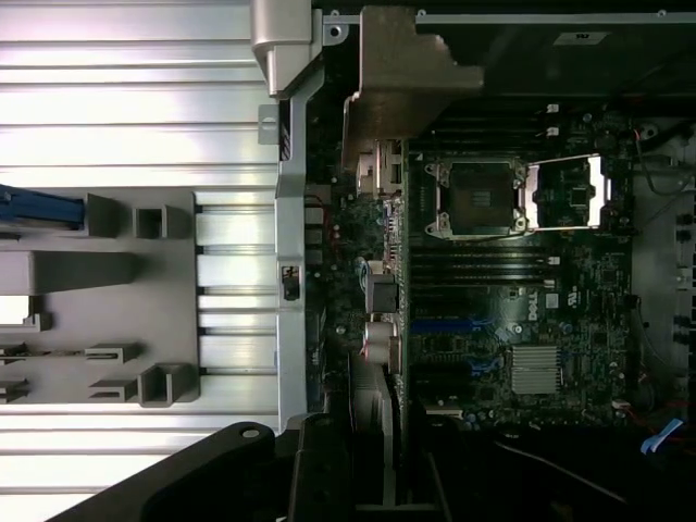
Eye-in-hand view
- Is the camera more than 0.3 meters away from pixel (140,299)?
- yes
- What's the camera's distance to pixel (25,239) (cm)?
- Approximately 41 centimeters.
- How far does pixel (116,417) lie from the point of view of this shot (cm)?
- Roughly 42 centimeters from the viewpoint.
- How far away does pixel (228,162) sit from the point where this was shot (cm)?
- Estimated at 41 centimeters.
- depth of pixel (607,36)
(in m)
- 0.28 meters from the camera.
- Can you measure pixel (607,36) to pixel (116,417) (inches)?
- Approximately 21 inches.
